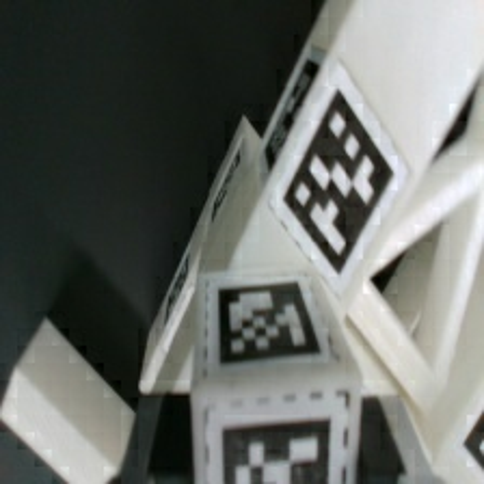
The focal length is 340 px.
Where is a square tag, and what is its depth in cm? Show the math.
Location: (340, 171)
Endpoints: (283, 151), (389, 204)
Size in the image = √((389 - 283)² + (204 - 151)²) = 119 px
True size ≈ 3.6 cm
Depth = focal length × true size / size in the image = 340 × 3.6 / 119 = 10.3 cm
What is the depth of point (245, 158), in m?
0.152
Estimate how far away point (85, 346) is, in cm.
20.4
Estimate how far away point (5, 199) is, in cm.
18.6
